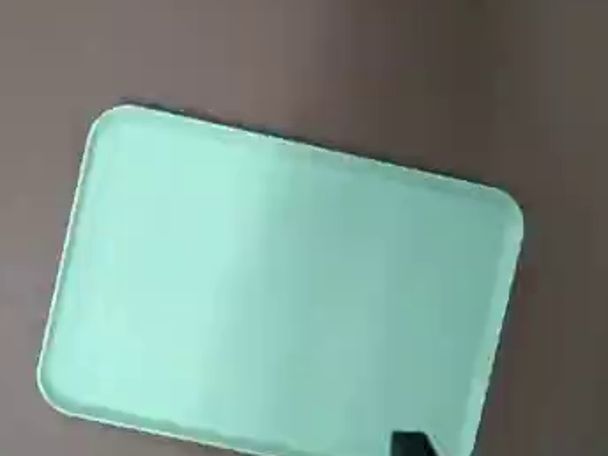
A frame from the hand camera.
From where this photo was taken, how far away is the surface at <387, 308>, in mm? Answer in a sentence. From the viewpoint of this photo, the surface at <387, 308> is 614 millimeters away.
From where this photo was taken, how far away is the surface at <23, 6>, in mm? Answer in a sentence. From the viewpoint of this photo, the surface at <23, 6> is 562 millimeters away.
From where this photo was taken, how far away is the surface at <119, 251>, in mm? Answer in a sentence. From the viewpoint of this photo, the surface at <119, 251> is 580 millimeters away.
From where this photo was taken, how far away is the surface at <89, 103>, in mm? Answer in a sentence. From the viewpoint of this photo, the surface at <89, 103> is 573 millimeters away.
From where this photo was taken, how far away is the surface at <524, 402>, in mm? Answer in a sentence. From the viewpoint of this photo, the surface at <524, 402> is 634 millimeters away.
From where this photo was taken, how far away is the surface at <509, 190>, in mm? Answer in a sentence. From the viewpoint of this photo, the surface at <509, 190> is 626 millimeters away.
